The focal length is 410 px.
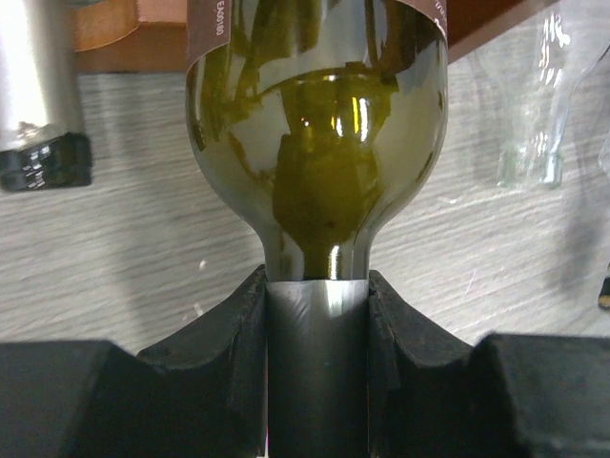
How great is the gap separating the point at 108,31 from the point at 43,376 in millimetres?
142

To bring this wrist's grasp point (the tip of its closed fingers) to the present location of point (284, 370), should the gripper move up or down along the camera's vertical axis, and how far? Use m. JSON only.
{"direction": "down", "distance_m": 0.019}

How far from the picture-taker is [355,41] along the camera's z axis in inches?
3.66

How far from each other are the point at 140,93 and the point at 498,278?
0.676 feet

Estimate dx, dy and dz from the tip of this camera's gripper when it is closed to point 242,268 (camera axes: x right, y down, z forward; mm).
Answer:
(-32, -1, 39)

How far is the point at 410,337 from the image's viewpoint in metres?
0.084

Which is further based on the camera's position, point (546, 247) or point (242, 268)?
point (546, 247)

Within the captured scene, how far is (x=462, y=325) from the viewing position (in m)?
0.224

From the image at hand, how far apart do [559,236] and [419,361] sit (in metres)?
0.227

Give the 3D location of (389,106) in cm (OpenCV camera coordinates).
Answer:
(2.0, -2.9, 9.8)

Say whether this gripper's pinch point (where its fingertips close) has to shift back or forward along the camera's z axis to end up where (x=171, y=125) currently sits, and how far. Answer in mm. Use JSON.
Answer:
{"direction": "forward", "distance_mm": 30}

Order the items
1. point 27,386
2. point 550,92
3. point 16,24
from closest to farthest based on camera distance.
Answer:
point 27,386 < point 16,24 < point 550,92

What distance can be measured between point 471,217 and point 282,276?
150 millimetres

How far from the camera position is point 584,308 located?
0.251 metres

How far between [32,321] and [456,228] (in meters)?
0.201

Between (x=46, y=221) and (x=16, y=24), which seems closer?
(x=16, y=24)

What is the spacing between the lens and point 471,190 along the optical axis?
225 millimetres

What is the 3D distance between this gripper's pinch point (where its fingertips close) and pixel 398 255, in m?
0.077

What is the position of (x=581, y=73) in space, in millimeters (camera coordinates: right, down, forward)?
(135, -75, 193)

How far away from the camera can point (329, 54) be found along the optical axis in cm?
9.2

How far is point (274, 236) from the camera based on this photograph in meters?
0.111

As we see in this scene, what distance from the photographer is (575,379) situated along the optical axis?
0.103ft

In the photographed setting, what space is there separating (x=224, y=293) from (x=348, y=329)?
0.090 metres

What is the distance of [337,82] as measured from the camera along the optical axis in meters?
0.093

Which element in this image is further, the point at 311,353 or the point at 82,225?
the point at 82,225

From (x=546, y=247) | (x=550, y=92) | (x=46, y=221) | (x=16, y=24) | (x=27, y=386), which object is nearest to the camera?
(x=27, y=386)

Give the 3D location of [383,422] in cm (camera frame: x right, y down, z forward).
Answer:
(1.7, 4.3, 9.0)
